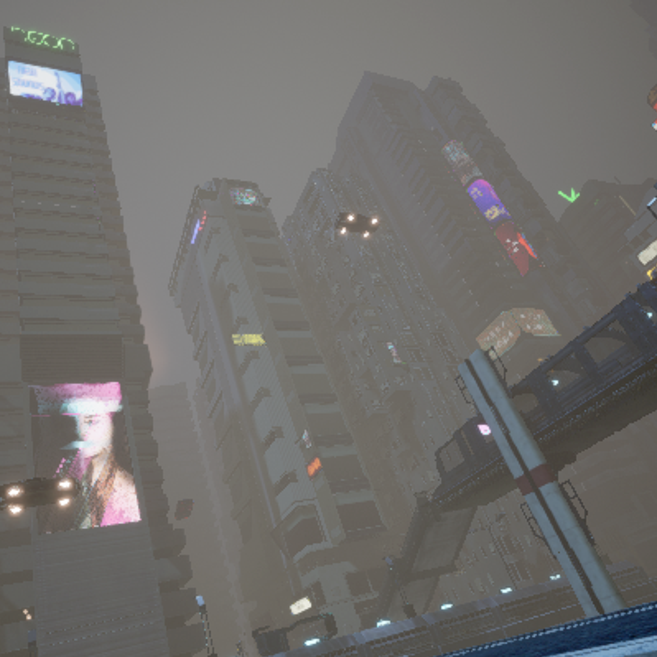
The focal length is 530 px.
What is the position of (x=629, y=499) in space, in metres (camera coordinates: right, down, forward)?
(41.63, 24.64, 77.60)

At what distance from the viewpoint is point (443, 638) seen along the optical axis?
35634 mm

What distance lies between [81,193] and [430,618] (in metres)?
55.7

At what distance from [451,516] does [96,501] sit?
41954mm

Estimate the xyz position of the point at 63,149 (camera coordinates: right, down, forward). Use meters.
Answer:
(-32.14, -21.24, 63.35)

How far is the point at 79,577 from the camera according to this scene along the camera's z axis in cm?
3655

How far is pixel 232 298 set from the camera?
249ft

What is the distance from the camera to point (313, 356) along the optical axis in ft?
234

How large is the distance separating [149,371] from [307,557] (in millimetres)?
27521

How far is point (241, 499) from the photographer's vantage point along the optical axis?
72499mm

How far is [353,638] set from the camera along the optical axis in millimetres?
33341

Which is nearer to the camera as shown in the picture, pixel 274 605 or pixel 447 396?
pixel 274 605

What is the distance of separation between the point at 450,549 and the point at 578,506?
49519 mm

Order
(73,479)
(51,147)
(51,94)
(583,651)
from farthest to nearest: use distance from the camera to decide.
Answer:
(51,94) → (51,147) → (73,479) → (583,651)

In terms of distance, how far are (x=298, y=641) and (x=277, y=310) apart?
42669 mm

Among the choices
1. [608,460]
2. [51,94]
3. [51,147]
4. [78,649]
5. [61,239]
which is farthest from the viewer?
[608,460]

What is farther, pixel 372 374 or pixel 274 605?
pixel 372 374

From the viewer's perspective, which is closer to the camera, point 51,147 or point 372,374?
point 51,147

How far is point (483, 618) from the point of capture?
126 ft

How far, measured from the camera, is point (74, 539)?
1503 inches

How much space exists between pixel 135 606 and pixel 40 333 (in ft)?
84.3

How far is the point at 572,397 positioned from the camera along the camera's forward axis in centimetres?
3069

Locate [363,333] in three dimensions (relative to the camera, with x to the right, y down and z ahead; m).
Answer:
(4.51, 1.25, 78.88)
